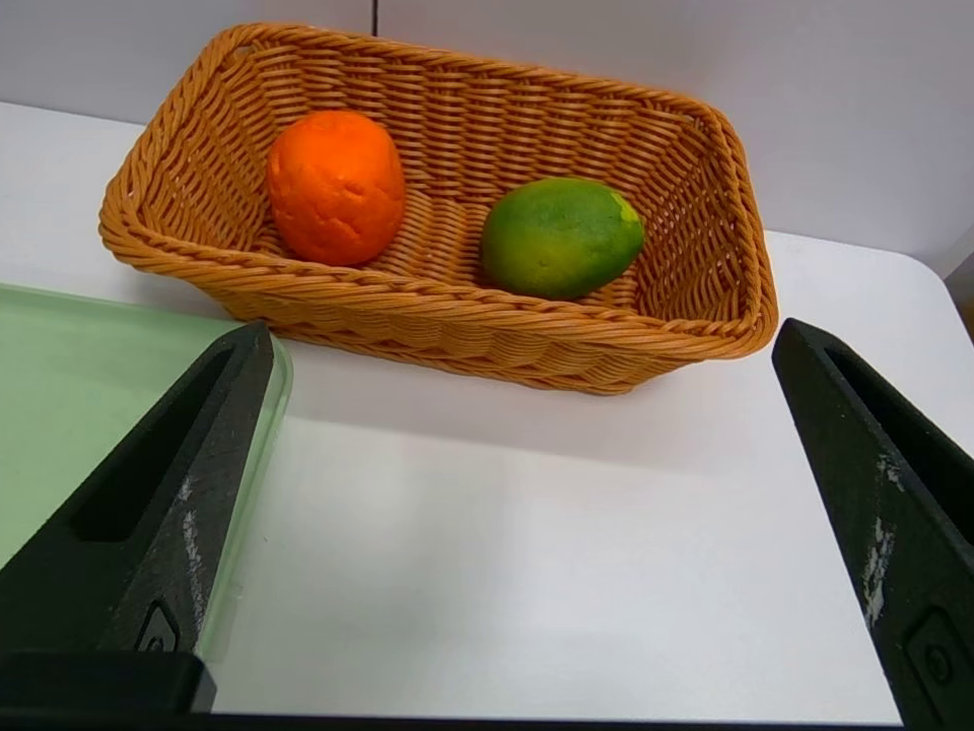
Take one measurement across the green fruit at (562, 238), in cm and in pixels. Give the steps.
Physical size ≈ 8.3 cm
Endpoints: (482, 238), (643, 238)
Size in the image = 643 − 482 = 161 px
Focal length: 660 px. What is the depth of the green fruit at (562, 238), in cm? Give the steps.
Depth = focal length × physical size ÷ size in the image = 660 × 8.3 ÷ 161 = 34.0 cm
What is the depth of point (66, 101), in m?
0.45
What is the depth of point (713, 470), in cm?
34.9
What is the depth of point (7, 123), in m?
0.45
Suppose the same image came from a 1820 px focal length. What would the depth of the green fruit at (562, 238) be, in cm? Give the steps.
Depth = focal length × physical size ÷ size in the image = 1820 × 8.3 ÷ 161 = 93.8 cm
